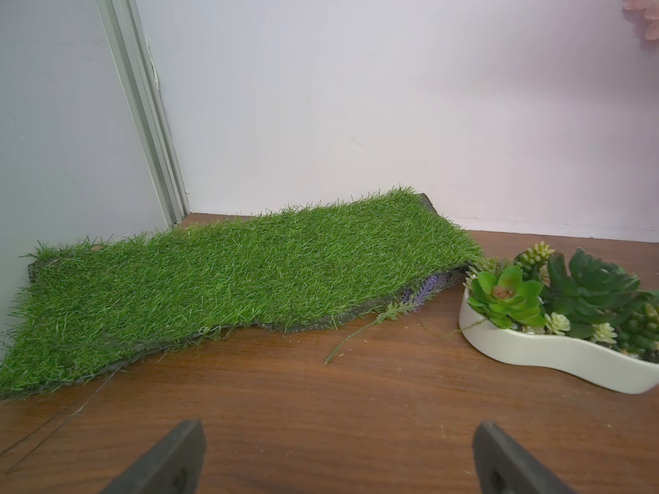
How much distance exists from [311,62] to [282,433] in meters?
0.432

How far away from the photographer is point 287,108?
1.463 feet

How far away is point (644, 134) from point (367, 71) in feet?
1.363

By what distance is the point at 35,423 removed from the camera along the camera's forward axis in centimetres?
20.8

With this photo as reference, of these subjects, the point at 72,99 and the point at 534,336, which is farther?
the point at 72,99

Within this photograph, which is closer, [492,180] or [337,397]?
[337,397]

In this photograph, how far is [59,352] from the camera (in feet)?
0.751

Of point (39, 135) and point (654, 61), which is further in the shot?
point (654, 61)

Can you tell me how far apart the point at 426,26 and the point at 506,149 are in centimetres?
20.3

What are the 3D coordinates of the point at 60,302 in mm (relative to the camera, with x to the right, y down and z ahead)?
(-247, 49, 261)

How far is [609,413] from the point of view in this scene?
21.7cm

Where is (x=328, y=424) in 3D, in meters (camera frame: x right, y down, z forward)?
(-0.001, 0.127, 0.207)

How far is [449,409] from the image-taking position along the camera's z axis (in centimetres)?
21.6

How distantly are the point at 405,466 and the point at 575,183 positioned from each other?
1.632ft

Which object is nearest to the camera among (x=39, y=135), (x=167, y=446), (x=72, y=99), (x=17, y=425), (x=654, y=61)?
(x=167, y=446)

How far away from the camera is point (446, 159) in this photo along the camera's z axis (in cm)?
45.5

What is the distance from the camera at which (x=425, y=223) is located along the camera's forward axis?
38.5cm

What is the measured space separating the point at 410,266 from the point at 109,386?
295 mm

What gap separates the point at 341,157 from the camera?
1.533 ft

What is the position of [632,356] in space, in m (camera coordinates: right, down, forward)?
(0.249, 0.083, 0.218)

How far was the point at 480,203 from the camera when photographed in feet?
1.566

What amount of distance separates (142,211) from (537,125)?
1.985 ft

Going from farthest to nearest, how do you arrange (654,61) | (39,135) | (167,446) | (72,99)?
(654,61) > (72,99) > (39,135) > (167,446)
